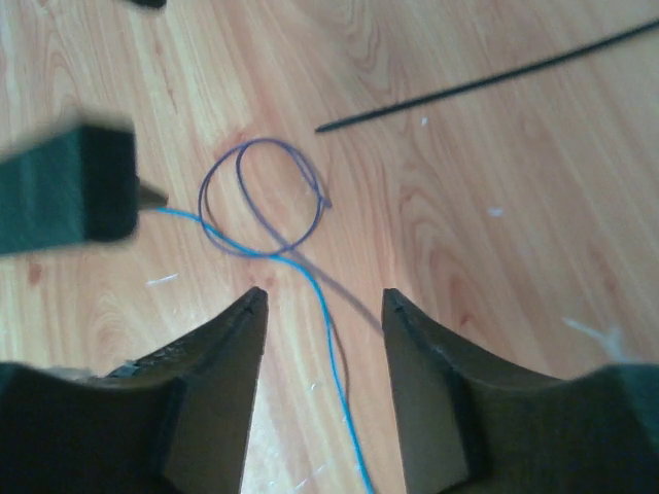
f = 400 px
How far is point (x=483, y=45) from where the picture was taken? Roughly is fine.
Approximately 22 cm.

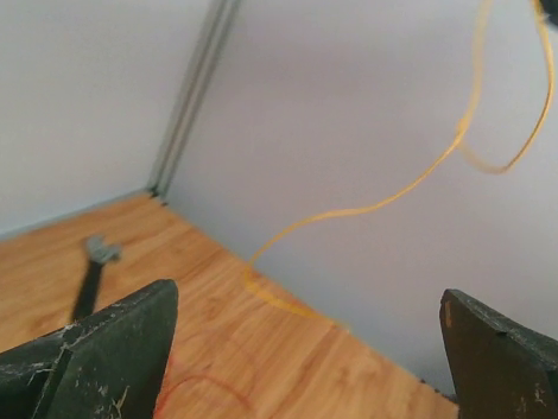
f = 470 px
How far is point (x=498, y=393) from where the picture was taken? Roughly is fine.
Approximately 10 cm.

